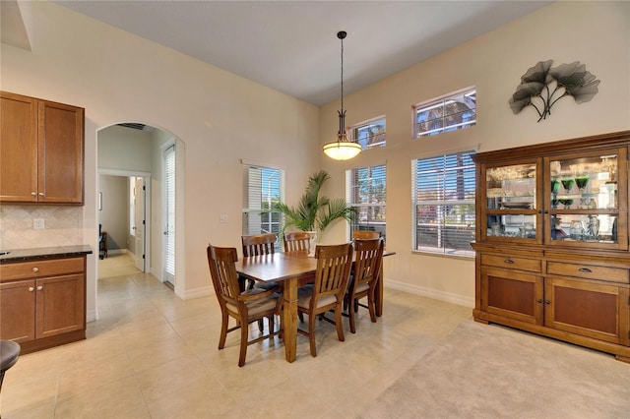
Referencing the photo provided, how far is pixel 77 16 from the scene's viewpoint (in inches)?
124

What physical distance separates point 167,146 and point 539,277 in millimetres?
5661

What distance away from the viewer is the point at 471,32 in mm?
3531

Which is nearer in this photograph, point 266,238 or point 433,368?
point 433,368

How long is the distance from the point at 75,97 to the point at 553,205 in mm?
5402

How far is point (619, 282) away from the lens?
2.40 meters

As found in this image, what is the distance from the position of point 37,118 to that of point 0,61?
2.39ft

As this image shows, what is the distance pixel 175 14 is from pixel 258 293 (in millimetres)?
3332

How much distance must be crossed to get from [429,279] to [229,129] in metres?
4.00

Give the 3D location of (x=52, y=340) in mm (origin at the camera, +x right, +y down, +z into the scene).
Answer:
(-2502, 1253, 2582)

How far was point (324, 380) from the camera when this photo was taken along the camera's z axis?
212 centimetres

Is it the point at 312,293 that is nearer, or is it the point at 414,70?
the point at 312,293

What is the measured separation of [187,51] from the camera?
393 cm

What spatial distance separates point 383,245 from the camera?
123 inches

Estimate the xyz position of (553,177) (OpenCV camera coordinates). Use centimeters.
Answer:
(247, -33, 280)

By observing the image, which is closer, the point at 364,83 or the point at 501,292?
the point at 501,292

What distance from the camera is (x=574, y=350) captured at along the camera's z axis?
255cm

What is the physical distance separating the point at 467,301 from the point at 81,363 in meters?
4.34

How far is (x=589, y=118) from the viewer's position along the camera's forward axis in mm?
2896

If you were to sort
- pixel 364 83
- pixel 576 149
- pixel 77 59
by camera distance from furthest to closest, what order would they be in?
pixel 364 83 > pixel 77 59 > pixel 576 149

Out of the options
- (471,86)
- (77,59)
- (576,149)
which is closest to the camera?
(576,149)

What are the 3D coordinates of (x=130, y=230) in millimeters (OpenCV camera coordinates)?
(-5435, 623, 7973)

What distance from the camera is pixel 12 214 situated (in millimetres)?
2814
